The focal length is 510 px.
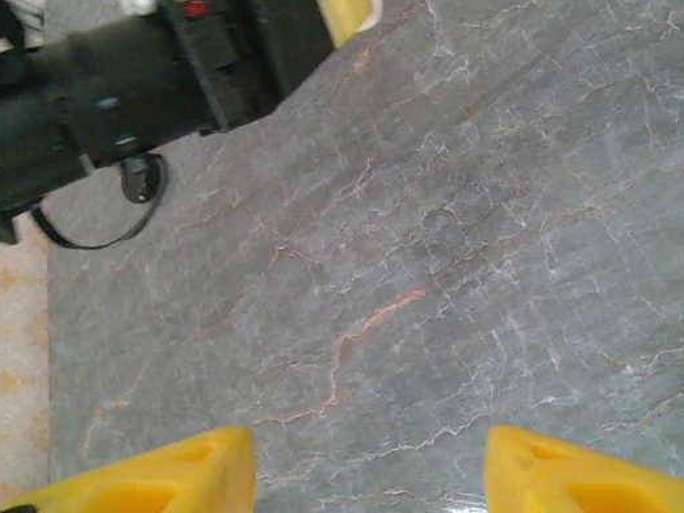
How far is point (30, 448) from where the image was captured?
2.363 ft

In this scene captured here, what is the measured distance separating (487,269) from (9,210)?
0.23 metres

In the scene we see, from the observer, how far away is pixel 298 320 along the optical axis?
1.268 ft

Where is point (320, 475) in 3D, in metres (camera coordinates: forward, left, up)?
(0.364, 0.015, -0.156)

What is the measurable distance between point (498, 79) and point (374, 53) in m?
0.10

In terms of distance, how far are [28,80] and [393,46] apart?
22.2 cm

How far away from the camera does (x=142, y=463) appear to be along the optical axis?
0.251ft

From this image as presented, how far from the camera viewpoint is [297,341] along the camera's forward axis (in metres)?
0.39

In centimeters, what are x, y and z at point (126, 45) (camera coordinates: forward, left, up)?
(21.3, 8.8, 8.6)

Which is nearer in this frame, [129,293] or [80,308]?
[129,293]

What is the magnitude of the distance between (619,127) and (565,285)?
84 mm

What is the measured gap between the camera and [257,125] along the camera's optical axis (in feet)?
1.41

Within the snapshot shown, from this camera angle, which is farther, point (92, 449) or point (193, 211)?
point (92, 449)

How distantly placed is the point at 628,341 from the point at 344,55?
0.27 meters

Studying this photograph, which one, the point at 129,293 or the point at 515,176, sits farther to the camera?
the point at 129,293

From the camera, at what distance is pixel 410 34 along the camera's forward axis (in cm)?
33.5

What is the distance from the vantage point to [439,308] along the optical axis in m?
0.31

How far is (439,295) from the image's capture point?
311 mm

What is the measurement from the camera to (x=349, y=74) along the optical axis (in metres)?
0.37

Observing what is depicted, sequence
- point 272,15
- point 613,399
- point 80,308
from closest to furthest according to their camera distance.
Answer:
point 272,15 → point 613,399 → point 80,308

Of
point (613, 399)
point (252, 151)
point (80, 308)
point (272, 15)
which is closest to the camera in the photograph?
point (272, 15)

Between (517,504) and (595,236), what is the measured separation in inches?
8.38

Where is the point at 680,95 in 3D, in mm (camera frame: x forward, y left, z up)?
(232, -160, 76)
